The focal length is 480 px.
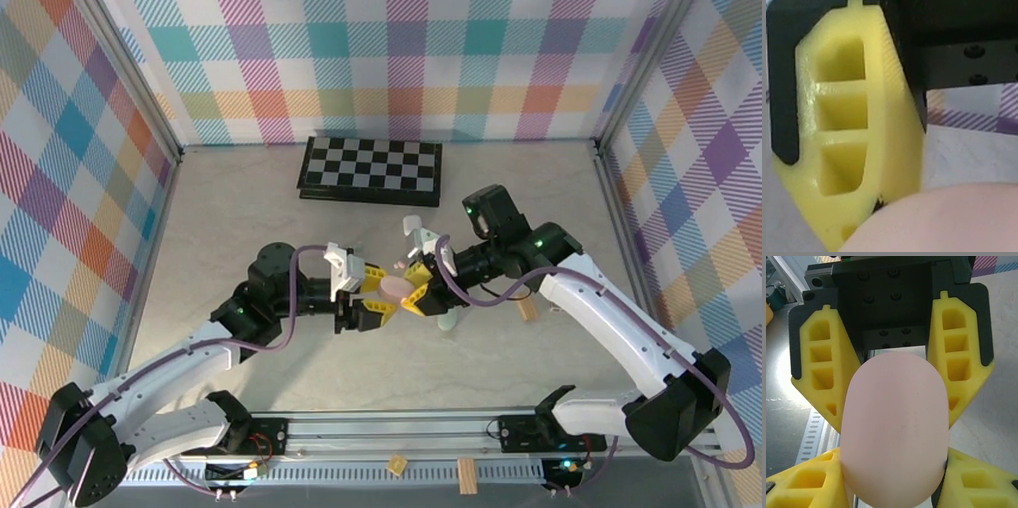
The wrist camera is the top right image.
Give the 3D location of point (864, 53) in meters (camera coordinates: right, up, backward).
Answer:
(-0.006, 0.016, -0.110)

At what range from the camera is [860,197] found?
9.9cm

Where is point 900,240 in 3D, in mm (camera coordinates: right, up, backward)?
(1, -19, -81)

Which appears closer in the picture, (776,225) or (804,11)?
(804,11)

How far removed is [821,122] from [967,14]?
5.7 cm

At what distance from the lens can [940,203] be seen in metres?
0.091

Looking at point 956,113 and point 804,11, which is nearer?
point 804,11

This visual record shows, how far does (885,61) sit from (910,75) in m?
0.030

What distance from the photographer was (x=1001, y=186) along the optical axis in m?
0.095

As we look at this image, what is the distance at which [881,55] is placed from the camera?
0.105 m

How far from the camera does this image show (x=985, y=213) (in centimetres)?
8.5

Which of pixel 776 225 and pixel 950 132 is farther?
pixel 950 132

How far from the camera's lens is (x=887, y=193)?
0.103 meters

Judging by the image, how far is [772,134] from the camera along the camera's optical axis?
0.107 metres

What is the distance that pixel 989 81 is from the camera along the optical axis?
160 mm

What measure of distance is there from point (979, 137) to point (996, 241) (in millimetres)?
595

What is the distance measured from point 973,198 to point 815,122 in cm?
3.7

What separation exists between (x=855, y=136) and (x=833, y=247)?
0.023m

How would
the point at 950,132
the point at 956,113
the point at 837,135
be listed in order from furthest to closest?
the point at 956,113
the point at 950,132
the point at 837,135

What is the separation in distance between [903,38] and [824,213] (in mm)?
56

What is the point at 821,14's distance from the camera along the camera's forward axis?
0.360 ft

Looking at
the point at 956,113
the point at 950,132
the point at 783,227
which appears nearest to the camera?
the point at 783,227

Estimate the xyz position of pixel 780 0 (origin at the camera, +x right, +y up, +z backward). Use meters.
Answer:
(-0.024, 0.028, -0.113)
